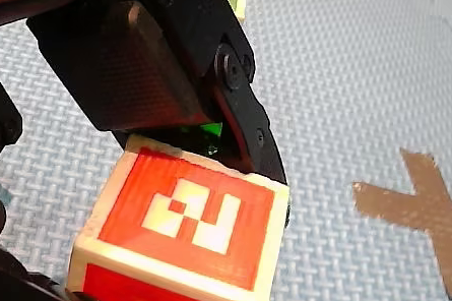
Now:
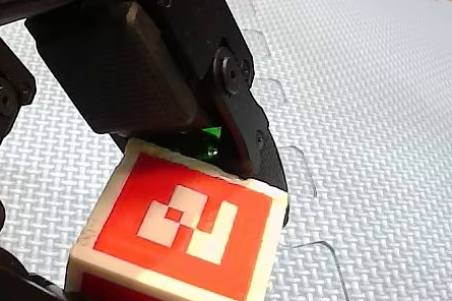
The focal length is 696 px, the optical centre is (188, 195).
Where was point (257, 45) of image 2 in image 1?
out of view
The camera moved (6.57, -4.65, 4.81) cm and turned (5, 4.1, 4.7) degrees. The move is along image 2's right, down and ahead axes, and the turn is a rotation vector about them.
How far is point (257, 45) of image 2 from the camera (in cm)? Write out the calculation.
Match in image 1: out of view, so can't triangulate
Estimated depth ≈ 34.1 cm
